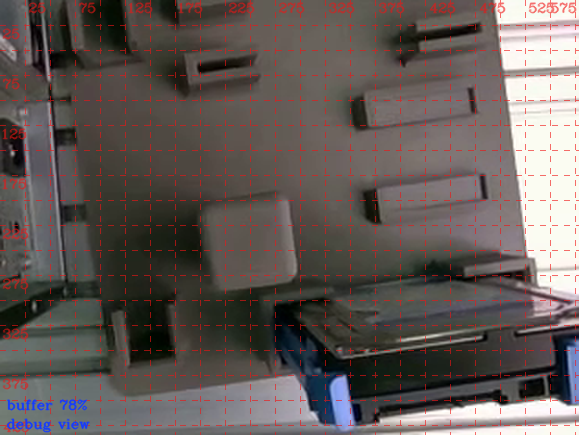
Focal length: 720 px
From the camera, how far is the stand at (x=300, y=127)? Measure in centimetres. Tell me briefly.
Maybe 37.1 cm.
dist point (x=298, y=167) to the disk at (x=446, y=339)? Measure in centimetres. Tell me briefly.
About 16.0 cm.
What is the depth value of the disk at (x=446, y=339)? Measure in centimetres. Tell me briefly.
I'd estimate 23.0 cm.
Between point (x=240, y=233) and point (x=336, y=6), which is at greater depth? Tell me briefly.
point (x=336, y=6)
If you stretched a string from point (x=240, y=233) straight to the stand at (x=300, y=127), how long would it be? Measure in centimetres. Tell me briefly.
The distance is about 15.2 cm.
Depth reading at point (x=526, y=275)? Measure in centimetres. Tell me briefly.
34.8 cm.
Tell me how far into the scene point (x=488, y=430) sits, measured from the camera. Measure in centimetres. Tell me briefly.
39.0 cm from the camera.
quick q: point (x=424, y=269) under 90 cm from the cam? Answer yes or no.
yes
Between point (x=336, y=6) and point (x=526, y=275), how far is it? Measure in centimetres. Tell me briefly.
Somewhere around 15.9 cm.
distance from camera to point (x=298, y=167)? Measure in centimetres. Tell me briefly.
37.1 cm from the camera.
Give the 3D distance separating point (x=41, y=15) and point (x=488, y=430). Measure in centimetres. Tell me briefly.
Around 31.1 cm, point to point.
